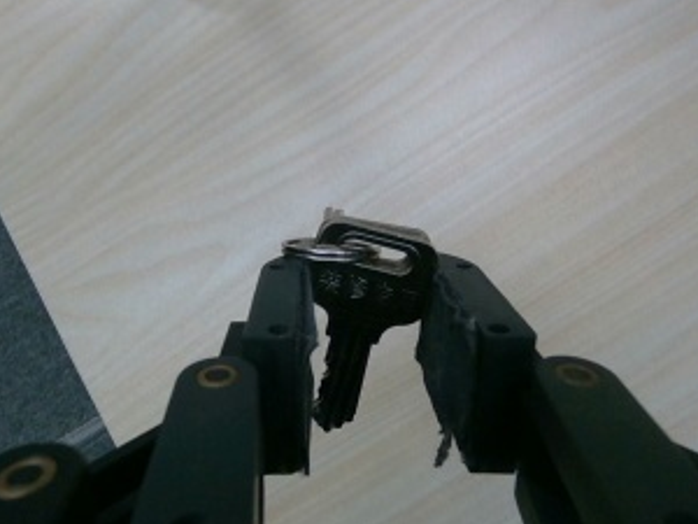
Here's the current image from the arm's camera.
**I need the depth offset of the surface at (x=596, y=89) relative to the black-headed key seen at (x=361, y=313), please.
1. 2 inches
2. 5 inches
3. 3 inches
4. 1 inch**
2. 5 inches

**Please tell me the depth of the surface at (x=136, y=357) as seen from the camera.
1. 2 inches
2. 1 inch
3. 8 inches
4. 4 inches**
3. 8 inches

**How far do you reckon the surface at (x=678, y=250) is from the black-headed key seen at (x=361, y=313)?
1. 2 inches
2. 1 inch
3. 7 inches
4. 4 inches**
3. 7 inches

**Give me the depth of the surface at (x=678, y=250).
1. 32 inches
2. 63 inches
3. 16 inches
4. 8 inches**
4. 8 inches

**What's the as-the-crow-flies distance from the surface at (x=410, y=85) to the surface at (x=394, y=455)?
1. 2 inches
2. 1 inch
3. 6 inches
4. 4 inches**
3. 6 inches

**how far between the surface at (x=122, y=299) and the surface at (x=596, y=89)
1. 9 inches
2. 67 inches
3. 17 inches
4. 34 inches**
1. 9 inches

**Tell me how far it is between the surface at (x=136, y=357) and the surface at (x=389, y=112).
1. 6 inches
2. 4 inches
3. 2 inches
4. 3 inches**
1. 6 inches

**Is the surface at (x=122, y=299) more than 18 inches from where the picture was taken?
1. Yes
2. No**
2. No

